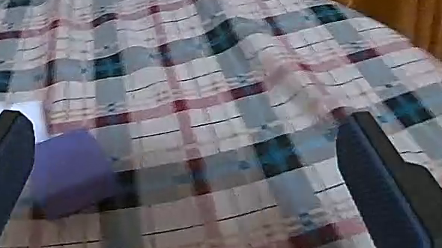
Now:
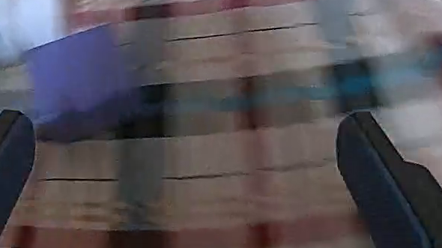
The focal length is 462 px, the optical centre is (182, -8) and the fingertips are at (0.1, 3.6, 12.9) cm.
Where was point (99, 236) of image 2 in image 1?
out of view
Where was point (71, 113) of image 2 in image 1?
[60, 194]
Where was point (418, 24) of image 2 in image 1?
[325, 105]
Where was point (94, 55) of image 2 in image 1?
[76, 150]
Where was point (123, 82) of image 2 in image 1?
[99, 169]
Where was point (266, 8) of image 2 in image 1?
[204, 109]
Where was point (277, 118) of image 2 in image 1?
[223, 184]
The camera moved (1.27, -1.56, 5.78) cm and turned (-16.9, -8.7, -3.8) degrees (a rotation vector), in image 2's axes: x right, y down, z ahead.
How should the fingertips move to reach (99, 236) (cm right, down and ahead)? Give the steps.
Match in image 1: out of view, so can't triangulate
Depth by eye ≈ 13.8 cm
Right of the camera ≈ -2.8 cm
Down from the camera ≈ 8.2 cm
Offset = (right, down, depth) − fingertips = (-2.8, 8.2, 13.8) − (0.1, 3.6, 12.9) = (-2.9, 4.6, 0.9) cm
Would the fingertips close on that exact spot? no
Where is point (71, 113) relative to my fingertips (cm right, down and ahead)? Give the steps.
Match in image 1: (60, 194)
Lens distortion: too large to triangulate
Depth by eye ≈ 15.7 cm
Right of the camera ≈ -4.0 cm
Down from the camera ≈ 4.3 cm
Offset = (right, down, depth) − fingertips = (-4.0, 4.3, 15.7) − (0.1, 3.6, 12.9) = (-4.1, 0.7, 2.8) cm
Would the fingertips close on that exact spot? no
